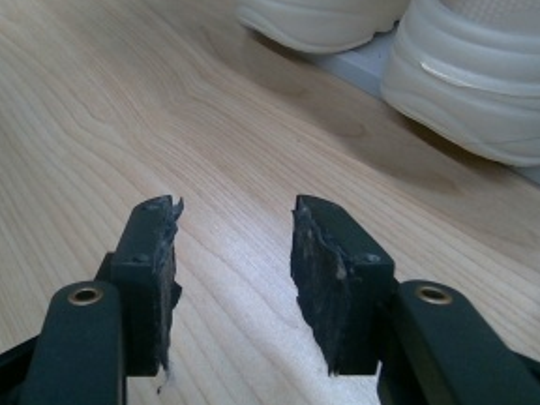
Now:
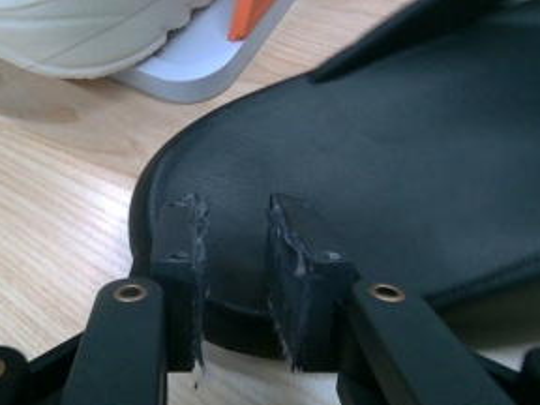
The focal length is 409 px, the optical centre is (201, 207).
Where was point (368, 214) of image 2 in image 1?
out of view
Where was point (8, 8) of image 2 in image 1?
[505, 94]
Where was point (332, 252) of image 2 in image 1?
on the gripper
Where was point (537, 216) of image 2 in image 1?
out of view
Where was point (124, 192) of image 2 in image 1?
[531, 286]
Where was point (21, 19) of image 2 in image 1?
[509, 105]
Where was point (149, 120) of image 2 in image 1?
out of view
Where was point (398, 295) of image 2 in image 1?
on the gripper
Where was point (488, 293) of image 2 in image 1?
out of view
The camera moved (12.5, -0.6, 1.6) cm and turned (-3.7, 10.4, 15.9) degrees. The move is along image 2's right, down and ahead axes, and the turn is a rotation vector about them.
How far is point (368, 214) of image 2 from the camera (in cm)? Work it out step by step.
Same point in image 1: out of view, so can't triangulate
Estimated depth ≈ 9.5 cm
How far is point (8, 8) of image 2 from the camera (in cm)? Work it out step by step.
Same point in image 1: (505, 94)
Lens distortion: small
Without the rotation = (505, 94) rotated by (3.7, -10.4, -15.9) degrees = (368, 14)
Shift in x = 368 - 8 = 360 px
Pixels from centre = 368 - 201 = 167 px
Depth = (focal length * move right - pixels from centre * move ahead) / shift = (409 * 12.5 - 167 * 1.6) / 360 = (5112.5 - 267.2) / 360 = 4845.3 / 360 = 13.5 cm
